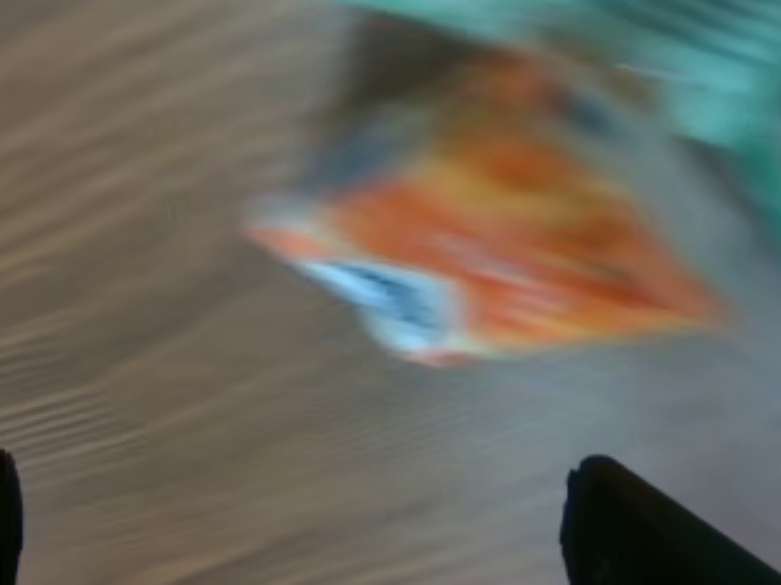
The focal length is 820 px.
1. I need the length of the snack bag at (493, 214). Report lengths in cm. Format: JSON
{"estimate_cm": 10.1}
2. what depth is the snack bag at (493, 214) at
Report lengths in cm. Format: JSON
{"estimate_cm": 17.9}
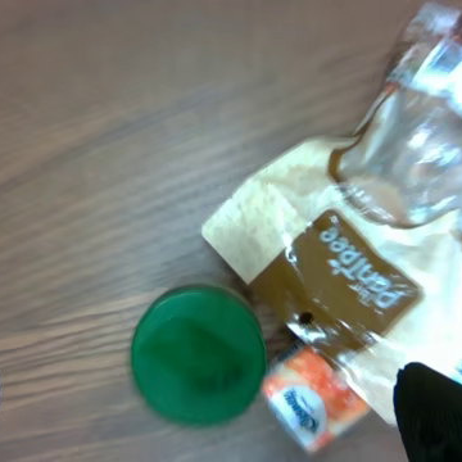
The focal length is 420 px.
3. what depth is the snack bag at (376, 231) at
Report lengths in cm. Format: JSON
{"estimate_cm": 22.8}
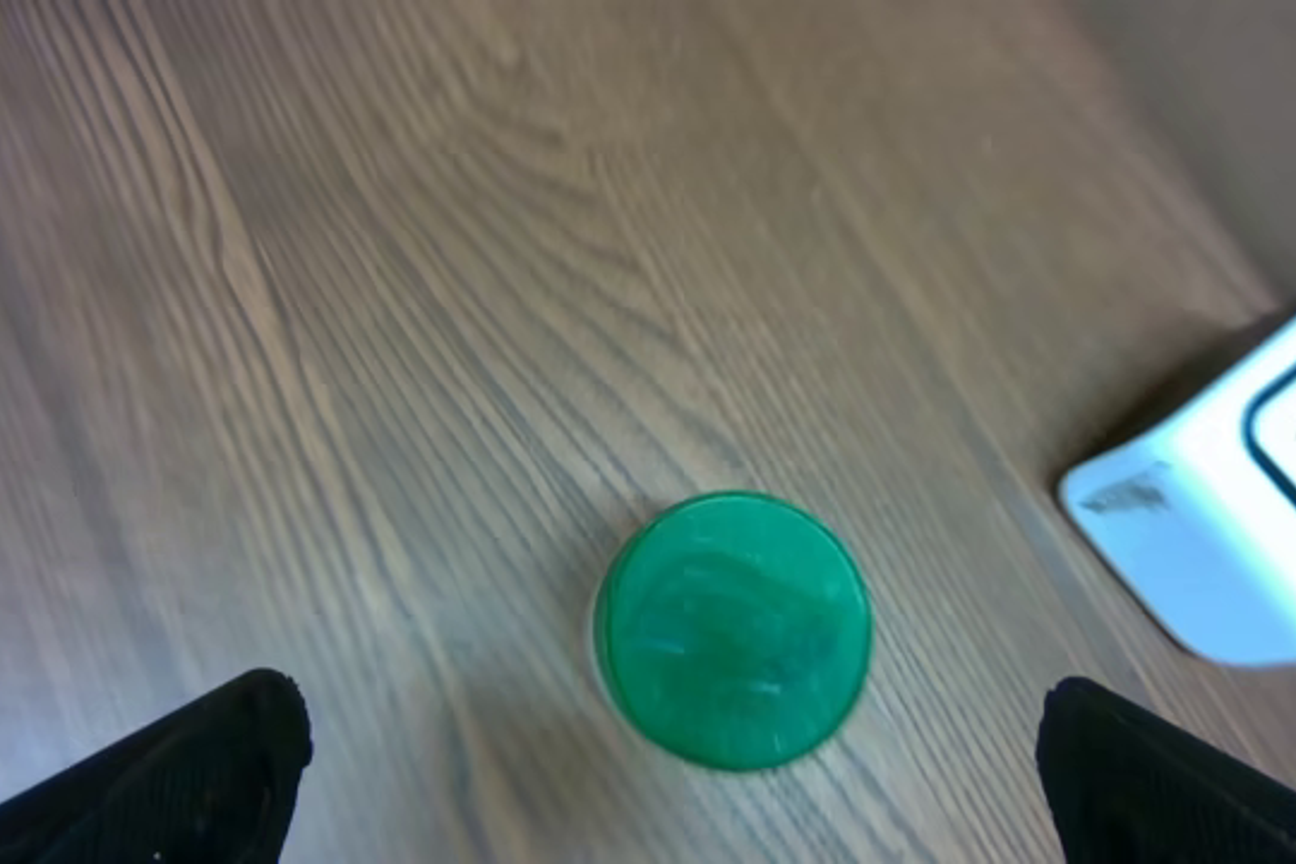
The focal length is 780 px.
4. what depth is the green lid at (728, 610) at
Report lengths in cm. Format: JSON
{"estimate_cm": 18.0}
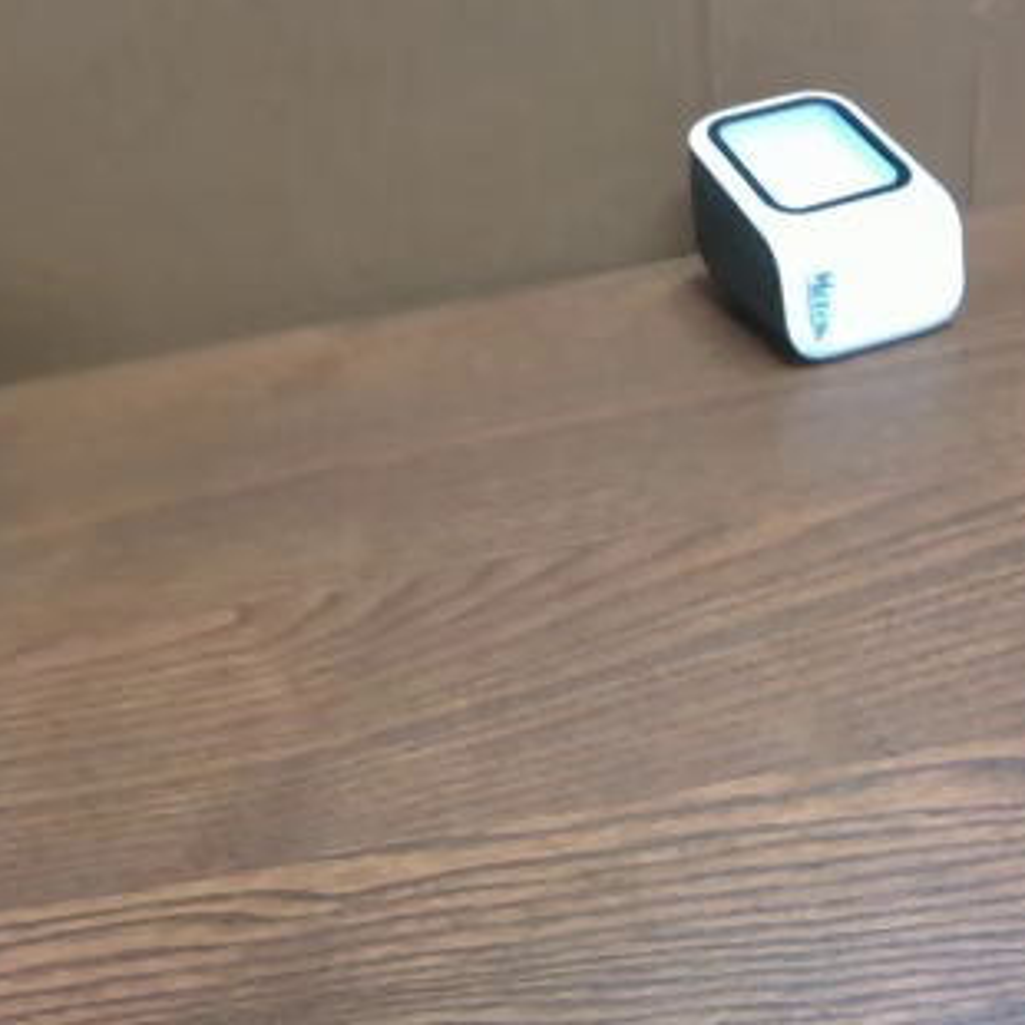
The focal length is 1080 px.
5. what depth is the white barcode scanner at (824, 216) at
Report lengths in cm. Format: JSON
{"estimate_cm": 46.7}
